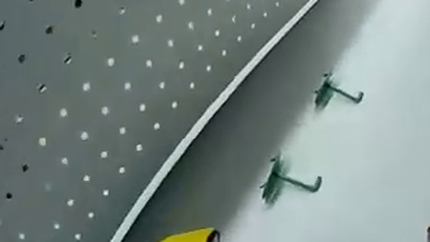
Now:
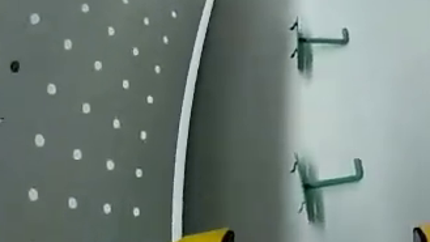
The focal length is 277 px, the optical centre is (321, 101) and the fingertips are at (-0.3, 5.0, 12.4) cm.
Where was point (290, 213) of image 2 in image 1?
[253, 185]
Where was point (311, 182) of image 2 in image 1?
[280, 174]
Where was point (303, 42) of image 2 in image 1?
[328, 87]
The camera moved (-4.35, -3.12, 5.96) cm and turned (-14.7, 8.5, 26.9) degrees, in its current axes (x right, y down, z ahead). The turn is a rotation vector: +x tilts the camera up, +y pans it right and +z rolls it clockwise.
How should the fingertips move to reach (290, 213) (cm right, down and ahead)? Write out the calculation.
Match in image 1: (253, 185)
Lens distortion: small
Without the rotation = (253, 185) rotated by (14.7, -8.5, -26.9) degrees = (243, 146)
Shift in y = 146 - 213 = -67 px
Pixels from centre = 146 - 101 = 45 px
Depth = (focal length * move down - pixels from centre * move ahead) / shift = (277 * (-3.12) - 45 * 5.96) / (-67) = (-864.24 - 268.2) / (-67) = -1132.44 / (-67) = 16.9 cm
Right of the camera ≈ -2.0 cm
Down from the camera ≈ 7.3 cm
Offset = (right, down, depth) - fingertips = (-2.0, 7.3, 16.9) - (-0.3, 5.0, 12.4) = (-1.7, 2.3, 4.5) cm
Between the fingers? no
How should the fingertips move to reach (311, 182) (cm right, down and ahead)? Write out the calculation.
Match in image 1: (280, 174)
Lens distortion: small
Without the rotation = (280, 174) rotated by (14.7, -8.5, -26.9) degrees = (262, 124)
Shift in y = 124 - 182 = -58 px
Pixels from centre = 124 - 101 = 23 px
Depth = (focal length * move down - pixels from centre * move ahead) / shift = (277 * (-3.12) - 23 * 5.96) / (-58) = (-864.24 - 137.08) / (-58) = -1001.32 / (-58) = 17.3 cm
Right of the camera ≈ -0.6 cm
Down from the camera ≈ 5.2 cm
Offset = (right, down, depth) - fingertips = (-0.6, 5.2, 17.3) - (-0.3, 5.0, 12.4) = (-0.3, 0.2, 4.9) cm
Between the fingers? no
